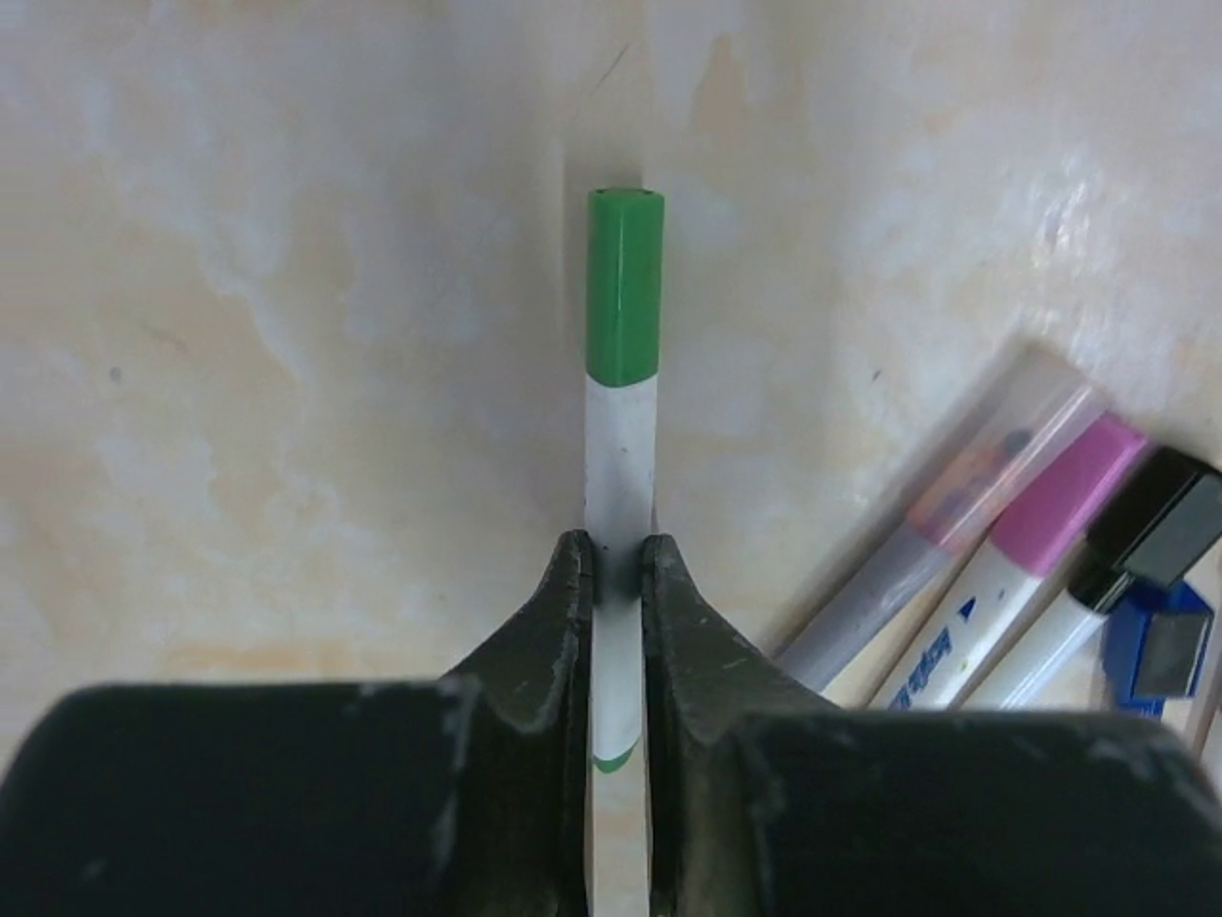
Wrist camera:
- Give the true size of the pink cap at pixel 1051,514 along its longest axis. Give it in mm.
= 30
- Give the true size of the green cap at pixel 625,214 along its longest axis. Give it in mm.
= 30
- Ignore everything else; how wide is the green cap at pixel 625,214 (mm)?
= 11
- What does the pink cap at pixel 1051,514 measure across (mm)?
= 11
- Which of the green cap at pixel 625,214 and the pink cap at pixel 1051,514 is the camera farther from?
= pink cap
